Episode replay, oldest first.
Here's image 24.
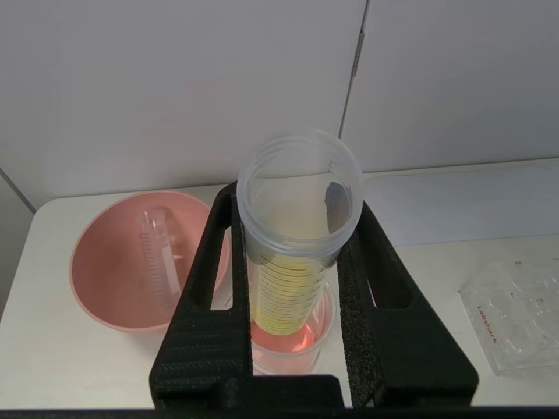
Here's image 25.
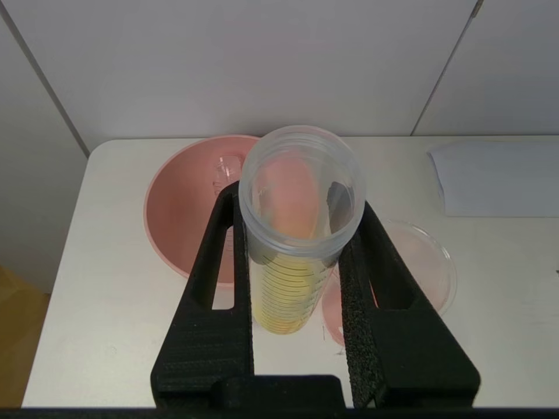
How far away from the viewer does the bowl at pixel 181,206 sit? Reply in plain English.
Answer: 362 millimeters or so.
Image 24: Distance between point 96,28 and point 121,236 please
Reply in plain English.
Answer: Straight line: 203 millimeters.
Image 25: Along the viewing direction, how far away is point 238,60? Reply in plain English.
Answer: 356 millimeters.
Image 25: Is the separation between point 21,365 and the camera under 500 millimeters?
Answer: no
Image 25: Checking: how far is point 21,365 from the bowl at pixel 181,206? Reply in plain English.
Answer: Around 956 millimeters, point to point.
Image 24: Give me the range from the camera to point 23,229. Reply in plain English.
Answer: 522 millimeters or so.
